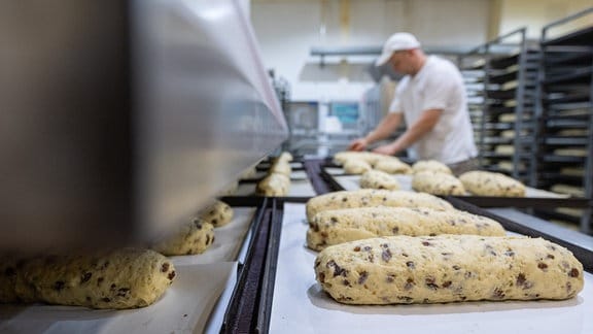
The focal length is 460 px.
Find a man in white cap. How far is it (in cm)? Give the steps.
Pixel: (425, 108)
Edge pixels: (397, 33), (457, 174)
Size in the image = √((457 - 397)² + (174 - 33)²) = 153 px
True size ≈ 83.8 cm
Distance = focal length × true size / size in the image = 460 × 83.8 / 153 = 251.9 cm
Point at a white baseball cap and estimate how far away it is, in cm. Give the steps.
Pixel: (396, 45)
Edge pixels: (375, 61), (413, 35)
Size in the image = √((413 - 375)² + (61 - 35)²) = 46 px
True size ≈ 25.4 cm
Distance = focal length × true size / size in the image = 460 × 25.4 / 46 = 254.0 cm
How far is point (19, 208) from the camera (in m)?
0.60
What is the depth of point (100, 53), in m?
0.57
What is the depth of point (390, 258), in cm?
98.3
